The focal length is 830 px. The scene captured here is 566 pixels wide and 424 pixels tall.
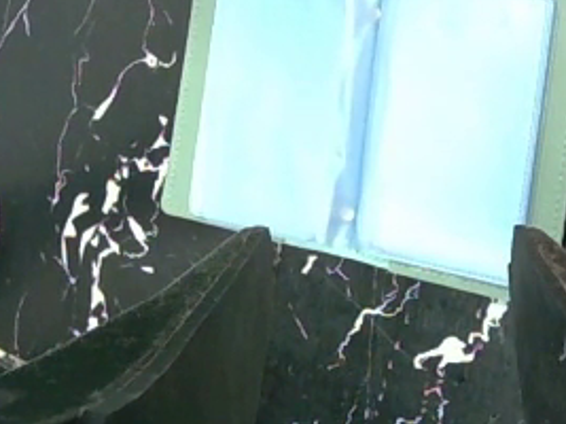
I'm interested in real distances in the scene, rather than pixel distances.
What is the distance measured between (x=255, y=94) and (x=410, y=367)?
0.11 m

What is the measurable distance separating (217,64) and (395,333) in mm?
121

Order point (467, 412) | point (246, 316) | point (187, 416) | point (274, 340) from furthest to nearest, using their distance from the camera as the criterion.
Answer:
point (274, 340), point (467, 412), point (246, 316), point (187, 416)

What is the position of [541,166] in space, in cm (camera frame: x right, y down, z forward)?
(8.2, -1.4, 25.7)

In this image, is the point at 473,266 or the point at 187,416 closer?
the point at 187,416

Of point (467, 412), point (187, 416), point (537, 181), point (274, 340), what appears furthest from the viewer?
point (274, 340)

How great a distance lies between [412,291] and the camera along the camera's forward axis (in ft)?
0.96

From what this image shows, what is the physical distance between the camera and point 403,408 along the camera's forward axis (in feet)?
0.98

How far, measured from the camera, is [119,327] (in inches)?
4.05

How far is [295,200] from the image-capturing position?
0.30m

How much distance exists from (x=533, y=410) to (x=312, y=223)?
0.18 meters

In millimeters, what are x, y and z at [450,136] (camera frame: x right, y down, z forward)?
(56, -25, 271)

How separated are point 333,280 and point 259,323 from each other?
0.17 metres

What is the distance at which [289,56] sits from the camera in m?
0.30

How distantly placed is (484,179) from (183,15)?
146 millimetres

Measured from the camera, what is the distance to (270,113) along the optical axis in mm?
309

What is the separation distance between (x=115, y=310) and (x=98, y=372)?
0.29 meters

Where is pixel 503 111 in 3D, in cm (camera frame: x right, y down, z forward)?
(7.1, -3.2, 26.0)

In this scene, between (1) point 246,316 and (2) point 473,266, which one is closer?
(1) point 246,316

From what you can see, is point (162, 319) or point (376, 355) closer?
point (162, 319)

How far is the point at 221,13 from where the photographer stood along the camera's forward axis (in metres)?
0.32

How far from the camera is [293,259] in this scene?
32.0cm

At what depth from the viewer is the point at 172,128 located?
1.135ft
